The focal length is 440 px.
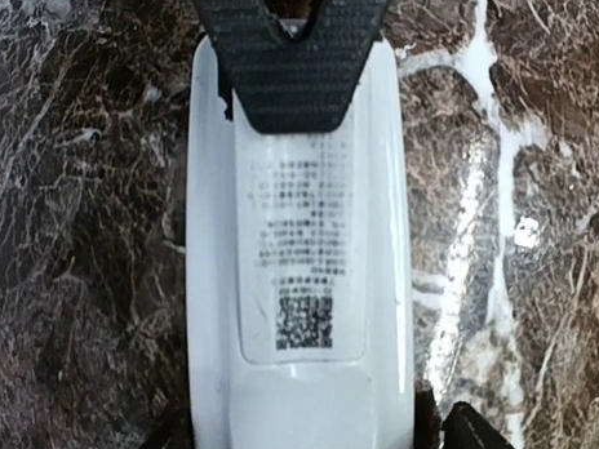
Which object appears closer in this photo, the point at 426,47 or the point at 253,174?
the point at 253,174

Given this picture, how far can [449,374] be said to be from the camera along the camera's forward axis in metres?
0.105

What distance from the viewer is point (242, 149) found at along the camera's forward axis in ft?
0.247

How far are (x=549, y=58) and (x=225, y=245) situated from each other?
116 mm

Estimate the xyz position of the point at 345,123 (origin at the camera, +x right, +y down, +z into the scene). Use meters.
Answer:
(0.008, -0.017, 0.074)

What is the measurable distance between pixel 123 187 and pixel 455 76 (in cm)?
9.7

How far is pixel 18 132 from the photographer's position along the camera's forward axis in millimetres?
109

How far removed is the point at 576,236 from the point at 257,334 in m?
0.095

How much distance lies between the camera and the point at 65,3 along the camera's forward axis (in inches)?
4.57

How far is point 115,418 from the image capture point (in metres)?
0.100

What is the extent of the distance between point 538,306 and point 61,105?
0.145 m

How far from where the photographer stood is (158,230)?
4.22 inches

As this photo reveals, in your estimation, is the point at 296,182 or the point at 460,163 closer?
the point at 296,182

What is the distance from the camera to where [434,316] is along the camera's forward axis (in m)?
0.107

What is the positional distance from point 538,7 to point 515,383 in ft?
0.397

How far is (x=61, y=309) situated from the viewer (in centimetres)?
10.3

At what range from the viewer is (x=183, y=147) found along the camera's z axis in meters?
0.110

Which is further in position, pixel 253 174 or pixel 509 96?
pixel 509 96

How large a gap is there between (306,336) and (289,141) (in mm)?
35

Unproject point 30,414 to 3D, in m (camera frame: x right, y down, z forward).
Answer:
(-0.073, 0.053, 0.098)

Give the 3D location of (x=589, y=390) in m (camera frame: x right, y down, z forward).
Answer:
(0.084, 0.050, 0.105)
